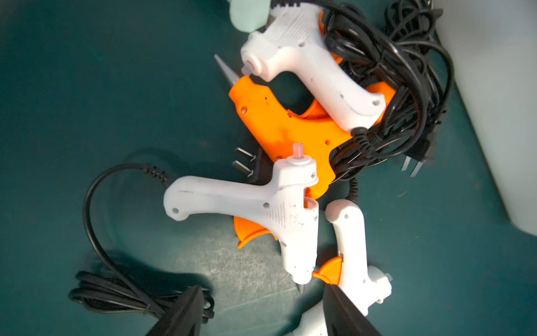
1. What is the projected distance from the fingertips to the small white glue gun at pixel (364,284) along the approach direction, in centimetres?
5.0 centimetres
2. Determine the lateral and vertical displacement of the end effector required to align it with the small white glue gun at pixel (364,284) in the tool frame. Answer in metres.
right: 0.090 metres, then down: 0.065 metres
